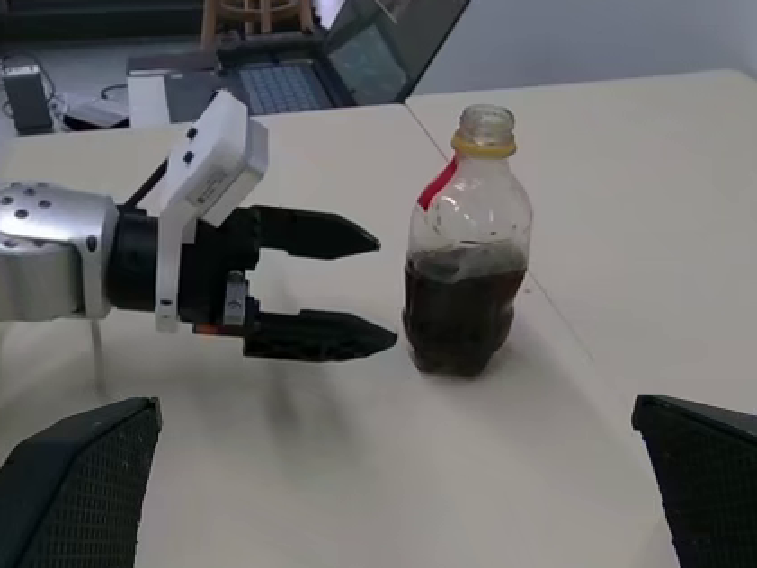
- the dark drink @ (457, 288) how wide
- Around 6.1 centimetres across.
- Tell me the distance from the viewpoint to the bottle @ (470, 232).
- 36.4 centimetres or so.
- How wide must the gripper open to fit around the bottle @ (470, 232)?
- Something like 6.2 centimetres.
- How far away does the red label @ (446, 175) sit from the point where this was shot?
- Roughly 36.7 centimetres from the viewpoint.
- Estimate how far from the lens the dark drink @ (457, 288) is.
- The camera is 38.2 centimetres from the dark drink @ (457, 288).
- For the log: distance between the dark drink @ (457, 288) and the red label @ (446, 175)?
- roughly 6.0 centimetres
